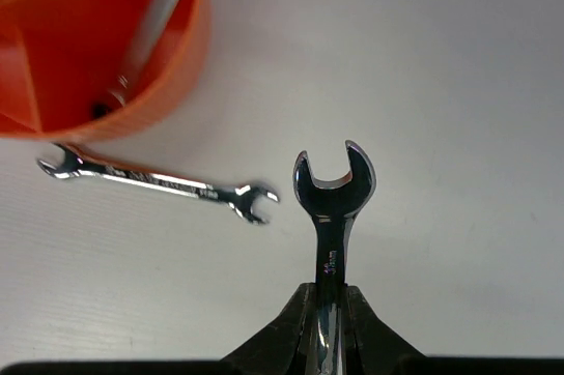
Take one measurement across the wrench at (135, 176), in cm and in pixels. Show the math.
True size ≈ 12.3 cm
Endpoints: (63, 160), (253, 203)
Size in the image = sqrt((253 - 63)^2 + (203 - 160)^2) = 195 px
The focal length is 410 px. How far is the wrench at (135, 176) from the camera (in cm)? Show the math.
Distance = focal length * true size / size in the image = 410 * 12.3 / 195 = 25.9 cm
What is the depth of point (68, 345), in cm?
27.7
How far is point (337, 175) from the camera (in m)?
0.296
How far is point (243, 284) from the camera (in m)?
0.295
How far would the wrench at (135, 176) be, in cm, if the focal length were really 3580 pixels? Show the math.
Distance = focal length * true size / size in the image = 3580 * 12.3 / 195 = 225.8 cm
